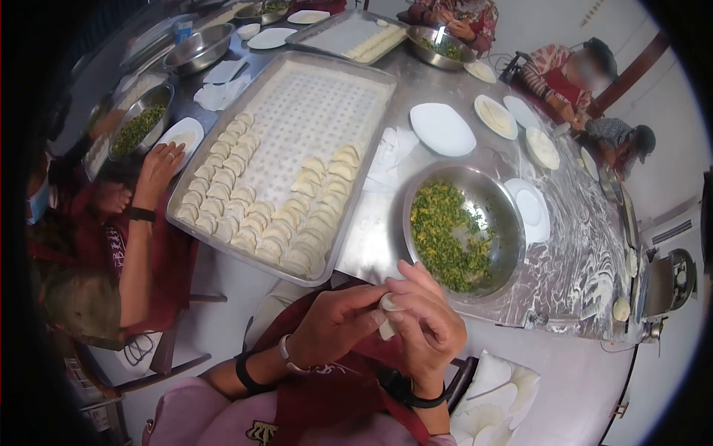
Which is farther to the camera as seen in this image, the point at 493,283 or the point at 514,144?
the point at 514,144

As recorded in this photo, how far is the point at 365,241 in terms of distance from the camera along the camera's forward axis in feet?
1.550

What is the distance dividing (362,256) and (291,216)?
0.550ft

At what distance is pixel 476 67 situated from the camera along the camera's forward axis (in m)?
0.725

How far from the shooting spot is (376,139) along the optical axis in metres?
0.469

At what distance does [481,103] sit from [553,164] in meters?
0.327

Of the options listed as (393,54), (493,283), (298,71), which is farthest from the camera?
(393,54)

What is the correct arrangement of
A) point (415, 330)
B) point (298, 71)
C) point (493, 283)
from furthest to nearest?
1. point (298, 71)
2. point (493, 283)
3. point (415, 330)

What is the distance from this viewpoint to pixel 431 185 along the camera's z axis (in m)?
0.457

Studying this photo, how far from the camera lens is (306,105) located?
1.689 ft

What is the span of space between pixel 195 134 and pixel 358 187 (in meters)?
0.457

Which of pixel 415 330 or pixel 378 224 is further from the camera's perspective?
pixel 378 224

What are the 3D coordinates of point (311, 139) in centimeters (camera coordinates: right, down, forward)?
(-13.9, -18.9, 48.5)

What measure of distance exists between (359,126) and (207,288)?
98.3 cm

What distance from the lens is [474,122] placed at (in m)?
0.616

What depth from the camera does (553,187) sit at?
622 millimetres

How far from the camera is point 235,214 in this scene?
1.305 ft

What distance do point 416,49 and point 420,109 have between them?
1.305 ft

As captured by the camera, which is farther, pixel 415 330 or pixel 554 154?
pixel 554 154

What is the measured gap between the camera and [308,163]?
44.4cm

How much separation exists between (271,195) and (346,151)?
18.0 cm

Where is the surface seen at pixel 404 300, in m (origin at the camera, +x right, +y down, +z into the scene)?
(0.031, 0.073, 0.208)

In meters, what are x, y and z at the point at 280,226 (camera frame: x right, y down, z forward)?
(-0.166, 0.007, 0.390)
